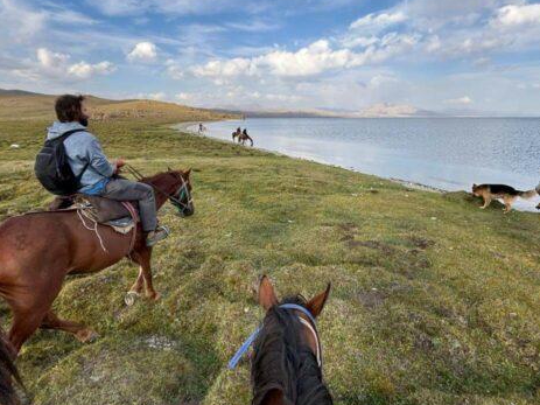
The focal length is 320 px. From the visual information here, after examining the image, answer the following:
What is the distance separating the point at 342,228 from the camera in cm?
1145

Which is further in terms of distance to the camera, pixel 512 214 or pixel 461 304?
pixel 512 214

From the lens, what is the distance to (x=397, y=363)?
507cm

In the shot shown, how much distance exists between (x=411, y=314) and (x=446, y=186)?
2317cm

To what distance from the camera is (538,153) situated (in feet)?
143

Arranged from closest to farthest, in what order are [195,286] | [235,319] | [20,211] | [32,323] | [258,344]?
[258,344], [32,323], [235,319], [195,286], [20,211]

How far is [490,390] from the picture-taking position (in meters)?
4.63

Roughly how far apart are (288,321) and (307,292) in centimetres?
471

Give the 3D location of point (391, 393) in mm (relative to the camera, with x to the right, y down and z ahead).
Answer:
(1832, 2880, 4534)

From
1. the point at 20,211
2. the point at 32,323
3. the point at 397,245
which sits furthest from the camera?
the point at 20,211

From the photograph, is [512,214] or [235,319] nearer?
[235,319]

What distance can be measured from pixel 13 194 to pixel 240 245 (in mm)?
12199

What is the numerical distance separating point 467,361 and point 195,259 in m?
6.76

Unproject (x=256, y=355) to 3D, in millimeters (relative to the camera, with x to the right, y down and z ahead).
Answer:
(-104, 1220, 2486)

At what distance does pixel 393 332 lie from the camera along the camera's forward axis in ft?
19.0

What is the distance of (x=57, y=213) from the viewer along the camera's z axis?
5.41m

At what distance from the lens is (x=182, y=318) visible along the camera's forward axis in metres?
6.49

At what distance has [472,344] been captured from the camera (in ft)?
18.0

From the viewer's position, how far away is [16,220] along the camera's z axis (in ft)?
16.2

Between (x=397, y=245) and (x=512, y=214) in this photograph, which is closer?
(x=397, y=245)

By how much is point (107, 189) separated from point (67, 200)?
0.70 meters

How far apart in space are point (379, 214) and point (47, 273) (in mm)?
11642

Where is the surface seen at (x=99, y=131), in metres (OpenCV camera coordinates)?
(-29.75, -12.40, 58.41)
